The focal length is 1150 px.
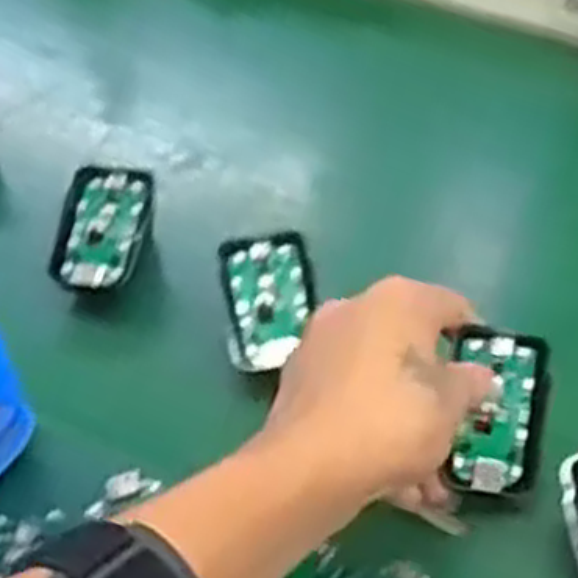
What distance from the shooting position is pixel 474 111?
3.663ft

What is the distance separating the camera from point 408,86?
3.730ft

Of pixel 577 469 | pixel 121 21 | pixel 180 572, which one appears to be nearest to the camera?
pixel 180 572

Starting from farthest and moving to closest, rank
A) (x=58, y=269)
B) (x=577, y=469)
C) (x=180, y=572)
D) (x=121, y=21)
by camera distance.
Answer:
(x=121, y=21) → (x=58, y=269) → (x=577, y=469) → (x=180, y=572)

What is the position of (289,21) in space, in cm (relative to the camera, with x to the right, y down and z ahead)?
(0.1, -24.3, 104.7)

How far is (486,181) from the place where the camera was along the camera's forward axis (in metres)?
1.132

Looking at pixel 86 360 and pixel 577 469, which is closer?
pixel 577 469

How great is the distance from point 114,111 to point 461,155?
0.343m

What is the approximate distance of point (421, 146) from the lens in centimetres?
116.1

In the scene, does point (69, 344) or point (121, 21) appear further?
point (121, 21)

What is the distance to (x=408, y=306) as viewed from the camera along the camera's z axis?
0.425 m

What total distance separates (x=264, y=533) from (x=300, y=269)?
22.6cm

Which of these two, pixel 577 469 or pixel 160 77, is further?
pixel 160 77

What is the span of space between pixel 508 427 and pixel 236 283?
14.8 centimetres

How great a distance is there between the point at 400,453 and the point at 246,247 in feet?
0.660

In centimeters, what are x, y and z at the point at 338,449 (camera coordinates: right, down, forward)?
(1.6, 5.0, 35.9)

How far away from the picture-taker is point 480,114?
43.80 inches

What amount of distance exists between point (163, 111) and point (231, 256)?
552 mm

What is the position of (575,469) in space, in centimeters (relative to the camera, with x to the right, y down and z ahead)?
(11.1, 7.0, 43.8)

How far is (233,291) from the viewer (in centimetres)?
54.2

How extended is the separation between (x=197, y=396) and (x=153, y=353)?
0.032 m

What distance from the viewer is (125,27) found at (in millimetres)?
1030

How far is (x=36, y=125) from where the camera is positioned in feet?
2.328
